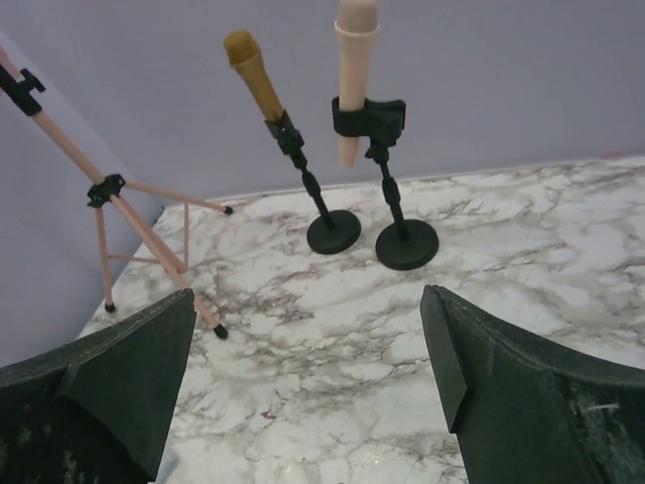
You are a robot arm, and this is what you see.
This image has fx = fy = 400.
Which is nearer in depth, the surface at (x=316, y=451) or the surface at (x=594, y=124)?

Of the surface at (x=316, y=451) and the surface at (x=594, y=124), the shallower in depth is the surface at (x=316, y=451).

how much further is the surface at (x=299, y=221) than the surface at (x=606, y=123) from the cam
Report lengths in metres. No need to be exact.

The difference in camera distance, the surface at (x=299, y=221) minus the surface at (x=606, y=123), is 0.21 m.

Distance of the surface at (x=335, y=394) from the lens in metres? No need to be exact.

The distance between the lens and the surface at (x=335, y=394) is 0.56 m.

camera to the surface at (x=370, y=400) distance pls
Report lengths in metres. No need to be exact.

The depth of the surface at (x=370, y=400) is 0.54 m.

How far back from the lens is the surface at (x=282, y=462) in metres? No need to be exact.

The surface at (x=282, y=462) sits 0.52 m from the camera.

